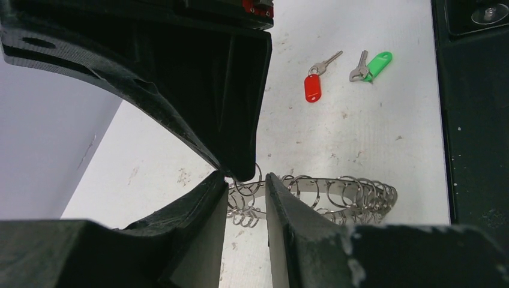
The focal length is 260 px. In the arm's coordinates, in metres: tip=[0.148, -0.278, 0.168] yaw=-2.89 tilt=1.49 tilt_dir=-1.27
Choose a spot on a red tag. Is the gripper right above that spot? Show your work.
Red tag: at (311, 82)
Where the gripper would land: (244, 176)
Error right in the image ≈ 0.014 m
Error up in the image ≈ 0.214 m
Image right, in the arm's axes = (cos(yaw), sin(yaw)) = (cos(-2.89), sin(-2.89)) = (-0.969, -0.249)
Image up, in the arm's axes = (-sin(yaw), cos(yaw)) = (0.249, -0.969)
Move = error right × image right + error up × image up = 0.014 × (-0.969, -0.249) + 0.214 × (0.249, -0.969) = (0.040, -0.211) m
New position = tip + move = (0.148, -0.278) + (0.040, -0.211) = (0.188, -0.489) m
Length of the move = √(0.040² + (-0.211)²) = 0.215 m
Lined up (within 0.02 m)? 0.215 ≥ 0.02, so no
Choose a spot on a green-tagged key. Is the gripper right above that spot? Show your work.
Green-tagged key: at (382, 59)
Where the gripper would land: (244, 176)
Error right in the image ≈ 0.107 m
Error up in the image ≈ 0.206 m
Image right, in the arm's axes = (cos(yaw), sin(yaw)) = (cos(-2.89), sin(-2.89)) = (-0.969, -0.249)
Image up, in the arm's axes = (-sin(yaw), cos(yaw)) = (0.249, -0.969)
Move = error right × image right + error up × image up = 0.107 × (-0.969, -0.249) + 0.206 × (0.249, -0.969) = (-0.052, -0.226) m
New position = tip + move = (0.148, -0.278) + (-0.052, -0.226) = (0.096, -0.504) m
Length of the move = √((-0.052)² + (-0.226)²) = 0.232 m
Lined up (within 0.02 m)? 0.232 ≥ 0.02, so no
